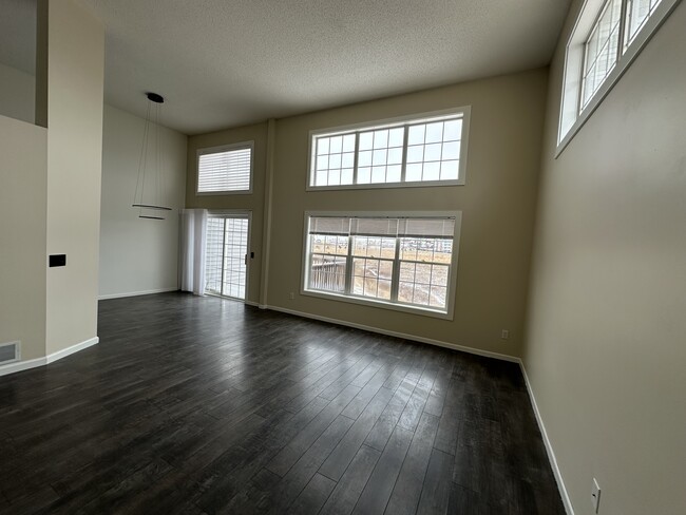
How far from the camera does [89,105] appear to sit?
304 centimetres

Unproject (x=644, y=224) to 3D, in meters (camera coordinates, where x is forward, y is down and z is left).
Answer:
(1.08, -0.13, -1.14)

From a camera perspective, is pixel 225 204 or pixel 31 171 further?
pixel 225 204

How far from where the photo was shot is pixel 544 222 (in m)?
2.92

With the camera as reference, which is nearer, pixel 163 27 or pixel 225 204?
pixel 163 27

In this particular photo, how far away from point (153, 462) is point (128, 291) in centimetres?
533

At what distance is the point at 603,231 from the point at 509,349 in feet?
8.78

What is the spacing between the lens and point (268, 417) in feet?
7.22

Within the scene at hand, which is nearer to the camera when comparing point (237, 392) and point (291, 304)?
point (237, 392)

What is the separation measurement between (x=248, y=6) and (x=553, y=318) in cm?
394

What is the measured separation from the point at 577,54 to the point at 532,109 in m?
1.02

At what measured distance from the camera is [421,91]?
13.4 feet

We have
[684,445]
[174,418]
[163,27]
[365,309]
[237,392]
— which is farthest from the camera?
[365,309]

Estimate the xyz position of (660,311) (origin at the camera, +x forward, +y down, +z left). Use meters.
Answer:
(0.95, 0.18, -1.06)

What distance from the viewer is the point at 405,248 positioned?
430 cm

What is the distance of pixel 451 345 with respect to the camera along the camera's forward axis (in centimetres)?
396

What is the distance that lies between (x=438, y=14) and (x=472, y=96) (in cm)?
133

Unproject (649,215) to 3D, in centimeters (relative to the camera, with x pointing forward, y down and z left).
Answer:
(105, -15, -113)

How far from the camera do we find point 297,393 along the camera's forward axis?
8.45ft

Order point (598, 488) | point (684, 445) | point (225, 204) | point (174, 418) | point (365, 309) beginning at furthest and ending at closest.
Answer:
point (225, 204)
point (365, 309)
point (174, 418)
point (598, 488)
point (684, 445)

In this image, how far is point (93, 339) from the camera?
131 inches

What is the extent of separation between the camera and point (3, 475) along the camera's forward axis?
5.03 ft

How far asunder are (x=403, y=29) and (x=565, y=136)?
1.92m
